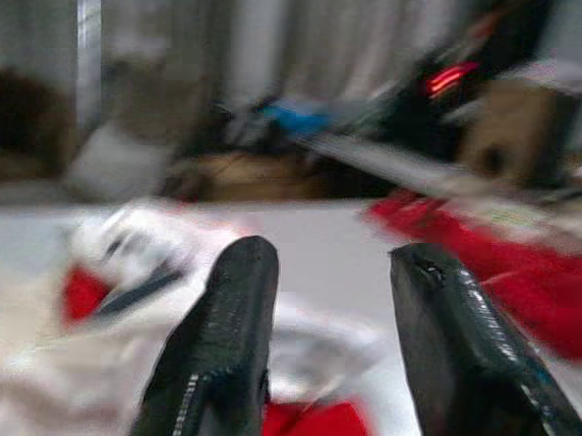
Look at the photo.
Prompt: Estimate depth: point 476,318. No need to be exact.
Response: Roughly 7 cm.

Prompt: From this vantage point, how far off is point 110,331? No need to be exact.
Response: About 21 cm from the camera.

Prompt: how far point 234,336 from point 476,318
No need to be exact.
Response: 4 cm

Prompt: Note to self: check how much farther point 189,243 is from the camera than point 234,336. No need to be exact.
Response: I'd say 27 cm.

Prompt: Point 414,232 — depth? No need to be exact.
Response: Estimated at 72 cm.

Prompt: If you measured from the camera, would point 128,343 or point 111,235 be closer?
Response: Point 128,343 sits closer.

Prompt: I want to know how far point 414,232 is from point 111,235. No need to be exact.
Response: Just about 52 cm.

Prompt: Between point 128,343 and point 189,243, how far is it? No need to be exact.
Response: About 13 cm apart.

